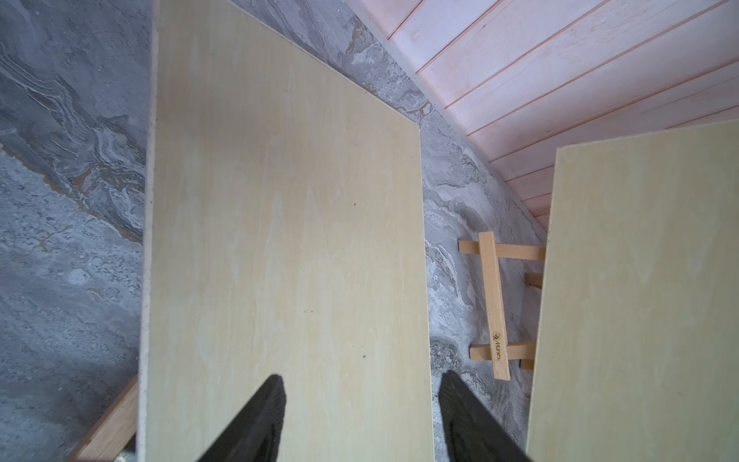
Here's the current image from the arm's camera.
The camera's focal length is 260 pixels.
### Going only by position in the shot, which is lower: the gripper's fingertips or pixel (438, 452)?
Pixel (438, 452) is lower in the shot.

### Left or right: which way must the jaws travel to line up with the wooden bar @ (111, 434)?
Left for the wooden bar @ (111, 434).

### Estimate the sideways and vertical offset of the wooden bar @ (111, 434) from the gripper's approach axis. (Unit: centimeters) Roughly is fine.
You'd move 14 cm left and 7 cm down.

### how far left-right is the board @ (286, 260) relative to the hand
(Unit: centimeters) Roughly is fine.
Around 6 cm left.

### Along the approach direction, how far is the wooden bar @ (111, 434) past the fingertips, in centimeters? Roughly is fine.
Still 2 cm.

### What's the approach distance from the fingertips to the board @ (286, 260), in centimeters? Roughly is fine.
Close to 11 cm.

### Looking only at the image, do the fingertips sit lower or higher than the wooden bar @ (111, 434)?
In the image, the fingertips appear higher than the wooden bar @ (111, 434).

